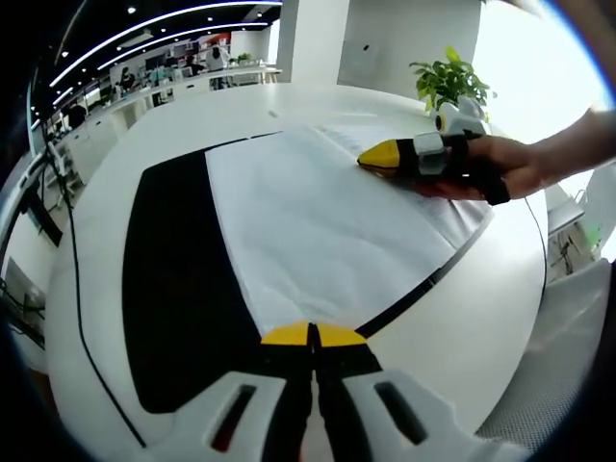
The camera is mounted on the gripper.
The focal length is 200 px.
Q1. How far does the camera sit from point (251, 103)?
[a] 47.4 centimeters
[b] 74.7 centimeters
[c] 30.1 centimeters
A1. a

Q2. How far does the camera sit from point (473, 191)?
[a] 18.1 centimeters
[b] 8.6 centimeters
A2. a

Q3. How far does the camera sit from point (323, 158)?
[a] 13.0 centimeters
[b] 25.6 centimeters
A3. b

